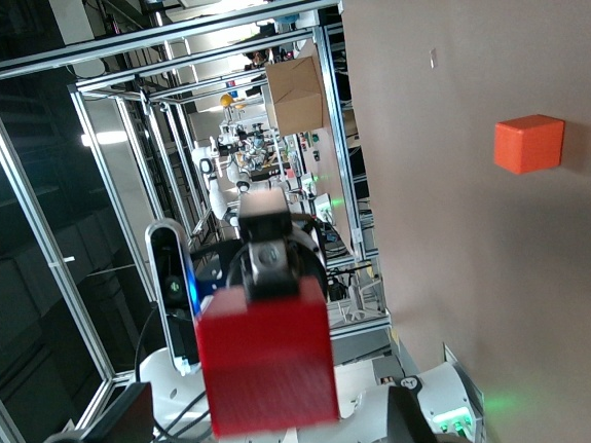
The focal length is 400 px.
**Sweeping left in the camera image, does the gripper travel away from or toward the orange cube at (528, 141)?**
away from

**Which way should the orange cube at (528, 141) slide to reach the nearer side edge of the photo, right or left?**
right

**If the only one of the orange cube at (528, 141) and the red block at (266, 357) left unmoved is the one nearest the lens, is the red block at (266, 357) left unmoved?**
yes

